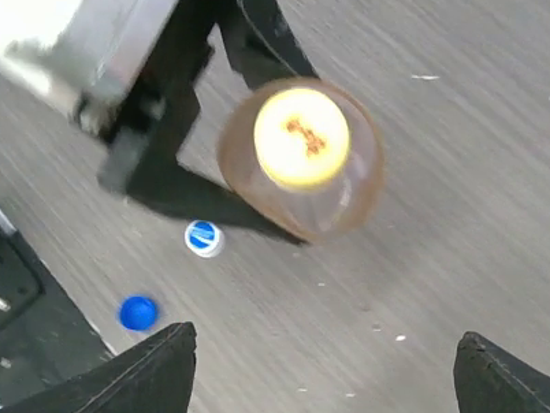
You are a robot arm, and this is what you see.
(1) In this photo, which edge of the blue cap at pixel (140,312) faces toward the yellow cap at pixel (300,127): right or left?
Solution: Right
(2) In a 1x2 grid whose cells are indexed by decreasing x, which cell contains the blue cap at pixel (140,312), column 1 or column 0?
Solution: Column 1
